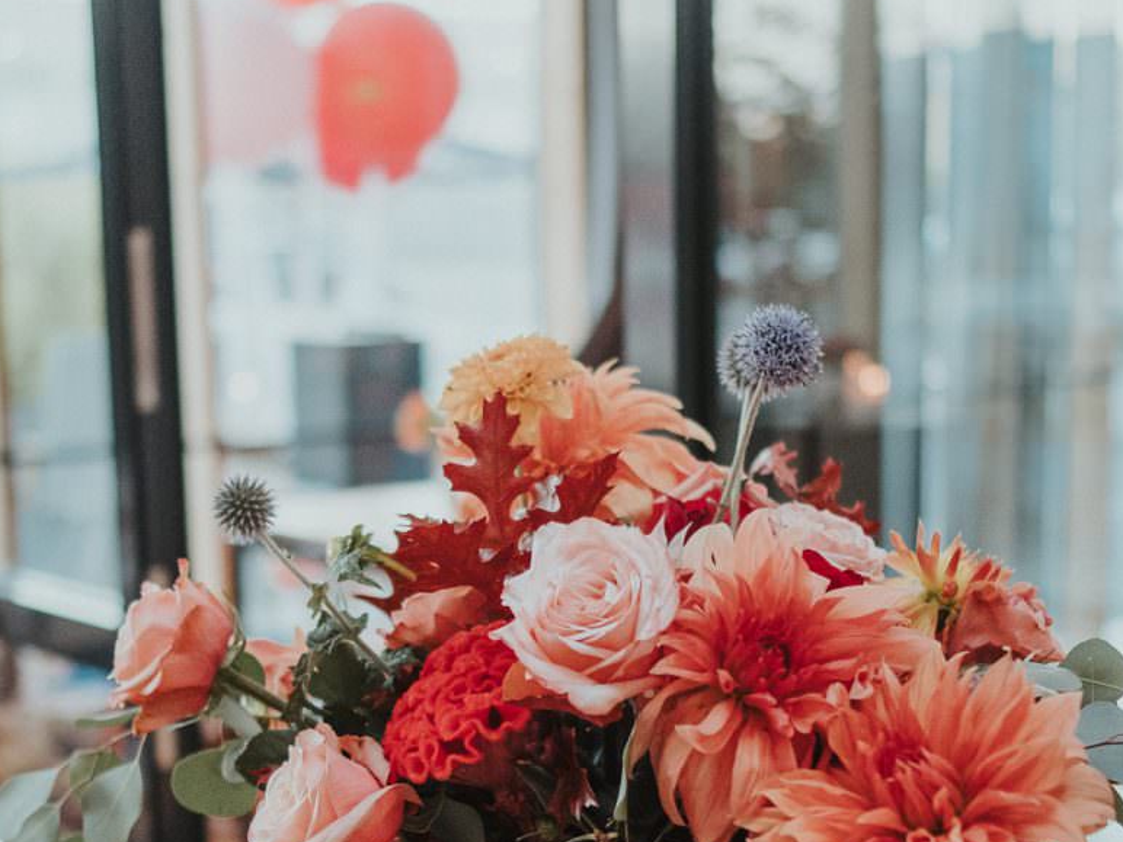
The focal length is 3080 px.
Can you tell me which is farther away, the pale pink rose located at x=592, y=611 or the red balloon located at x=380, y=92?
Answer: the red balloon
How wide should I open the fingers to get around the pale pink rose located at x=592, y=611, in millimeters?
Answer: 72 mm
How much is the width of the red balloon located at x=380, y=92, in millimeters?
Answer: 252 mm
